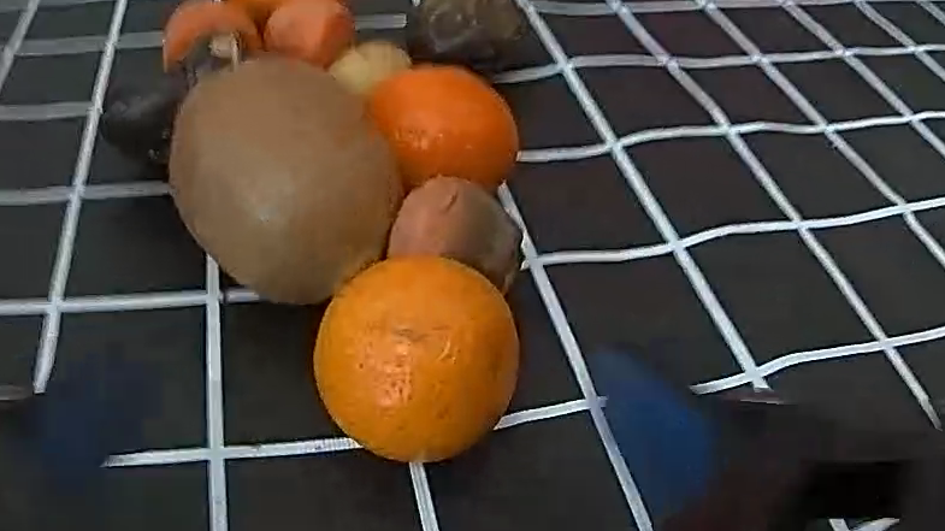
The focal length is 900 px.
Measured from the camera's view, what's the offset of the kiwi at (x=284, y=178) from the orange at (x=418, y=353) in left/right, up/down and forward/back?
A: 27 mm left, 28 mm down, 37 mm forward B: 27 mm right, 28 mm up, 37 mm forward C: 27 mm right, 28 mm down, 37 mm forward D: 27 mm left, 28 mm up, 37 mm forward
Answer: D: 27 mm left, 28 mm up, 37 mm forward
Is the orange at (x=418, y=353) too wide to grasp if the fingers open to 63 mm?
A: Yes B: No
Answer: B: No
